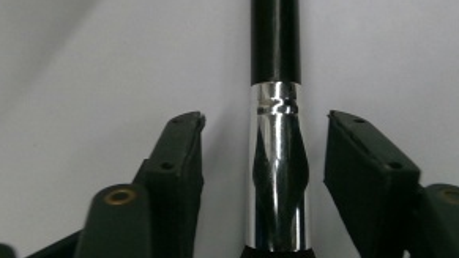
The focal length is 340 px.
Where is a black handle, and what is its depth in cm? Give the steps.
Pixel: (276, 60)
Opposite edges: (253, 7), (297, 7)
Size in pixels = 297 - 253 = 44 px
True size ≈ 1.3 cm
Depth = focal length × true size / size in pixels = 340 × 1.3 / 44 = 10.0 cm
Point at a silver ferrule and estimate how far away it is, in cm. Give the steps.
Pixel: (278, 233)
Opposite edges: (278, 82), (278, 250)
Size in pixels = 250 - 82 = 168 px
True size ≈ 4.5 cm
Depth = focal length × true size / size in pixels = 340 × 4.5 / 168 = 9.1 cm
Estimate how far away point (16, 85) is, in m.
0.131
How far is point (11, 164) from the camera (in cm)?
12.8
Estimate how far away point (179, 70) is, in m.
0.127
